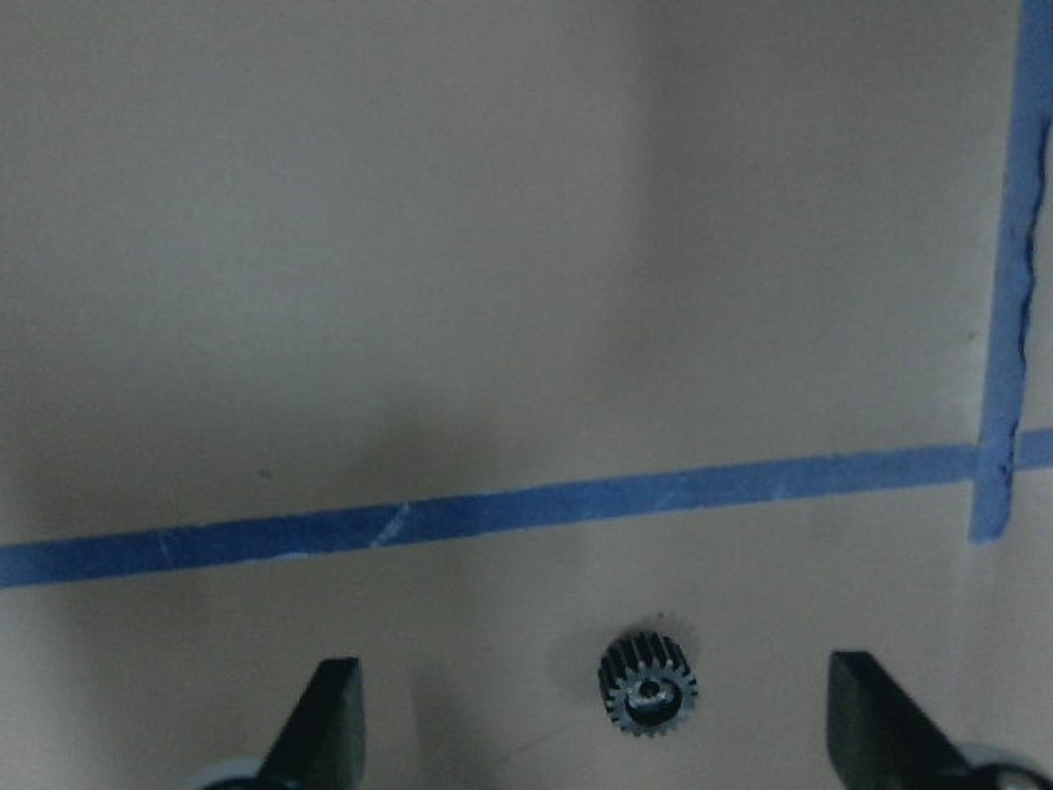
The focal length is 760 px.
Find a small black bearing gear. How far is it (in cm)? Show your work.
Position in the image: (649, 687)
Endpoints: (628, 637), (666, 732)
Size in the image = sqrt((666 - 628)^2 + (732 - 637)^2) = 102 px
True size ≈ 2.4 cm
Distance from the camera = focal length * true size / size in the image = 760 * 2.4 / 102 = 17.9 cm
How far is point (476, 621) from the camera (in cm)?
17.5
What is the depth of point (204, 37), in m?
0.14
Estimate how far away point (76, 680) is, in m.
0.17
